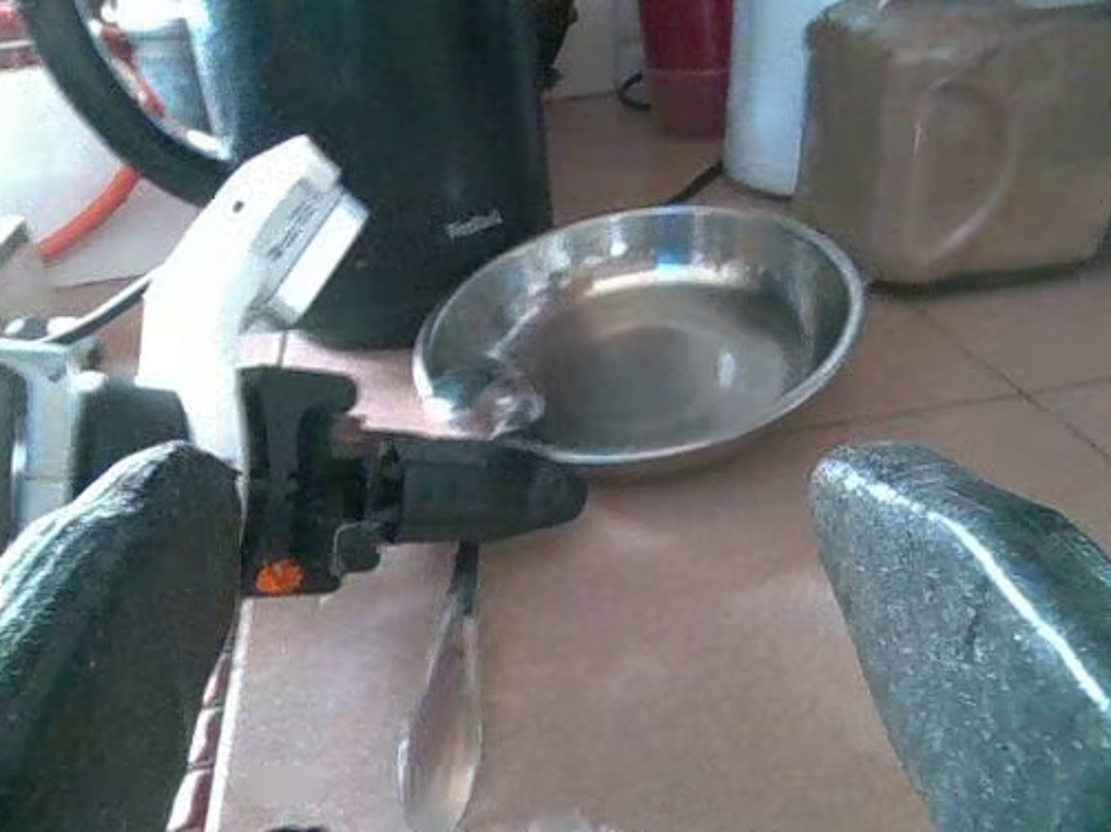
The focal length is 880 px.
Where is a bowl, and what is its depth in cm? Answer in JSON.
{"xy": [640, 339], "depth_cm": 37.0}
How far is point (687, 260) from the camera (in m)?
0.376
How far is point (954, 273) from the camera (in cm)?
37.9
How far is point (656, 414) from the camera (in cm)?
33.3
